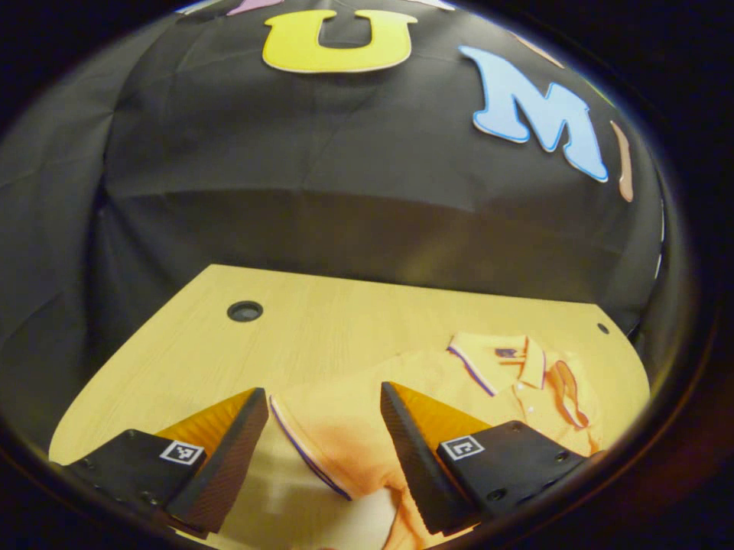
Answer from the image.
[request] In three-dimensional space, how far apart are the spot at (350, 198) and the spot at (509, 325) (inches)? Round it. Leave out the unit.
[reply] 14
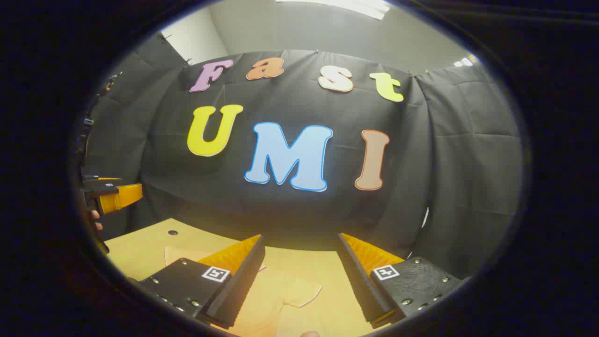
[request] In three-dimensional space, how far apart are the spot at (199, 139) and the spot at (379, 104) (inches)? Round it. Leave out the unit.
[reply] 37
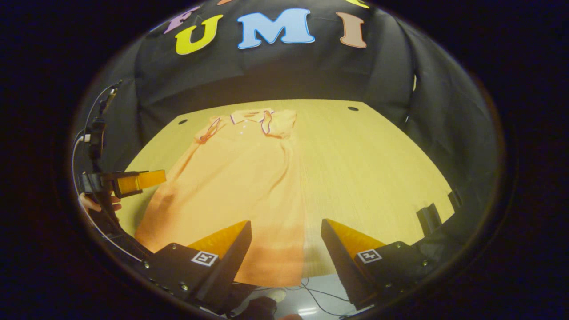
[request] In three-dimensional space, how far apart are the spot at (374, 123) and the spot at (393, 165) (inches)? Round it. Leave out the unit.
[reply] 10
